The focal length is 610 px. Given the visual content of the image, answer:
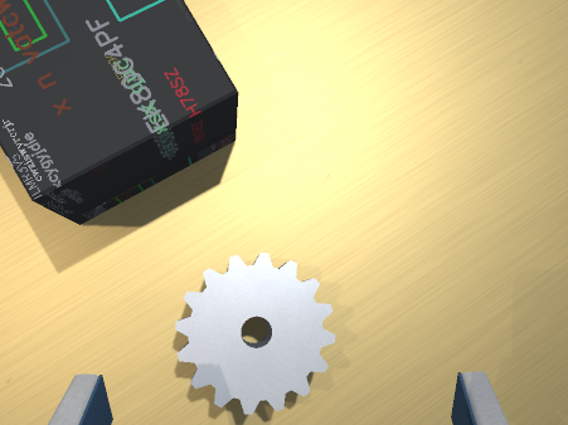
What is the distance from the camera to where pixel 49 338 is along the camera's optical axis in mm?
201

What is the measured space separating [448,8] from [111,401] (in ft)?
0.611

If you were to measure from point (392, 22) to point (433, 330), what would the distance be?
0.115 metres

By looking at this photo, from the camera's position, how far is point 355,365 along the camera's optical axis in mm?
209

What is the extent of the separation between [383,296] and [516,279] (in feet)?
0.166

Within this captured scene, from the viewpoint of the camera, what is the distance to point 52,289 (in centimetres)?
20.3

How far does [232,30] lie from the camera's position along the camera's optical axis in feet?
0.727

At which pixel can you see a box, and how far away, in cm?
[74, 57], 16.1 cm

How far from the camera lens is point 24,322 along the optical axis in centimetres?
20.1

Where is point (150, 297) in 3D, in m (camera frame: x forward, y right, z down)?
(0.206, -0.045, 0.029)

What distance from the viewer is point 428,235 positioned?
0.218 m

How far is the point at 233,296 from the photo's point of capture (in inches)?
7.31

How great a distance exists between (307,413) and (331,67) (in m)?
0.123

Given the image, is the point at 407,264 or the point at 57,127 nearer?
the point at 57,127

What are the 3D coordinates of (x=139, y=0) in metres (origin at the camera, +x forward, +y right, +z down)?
(0.165, -0.038, -0.056)

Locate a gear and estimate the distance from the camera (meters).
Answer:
(267, 360), 0.184 meters

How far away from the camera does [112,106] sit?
16.0 cm
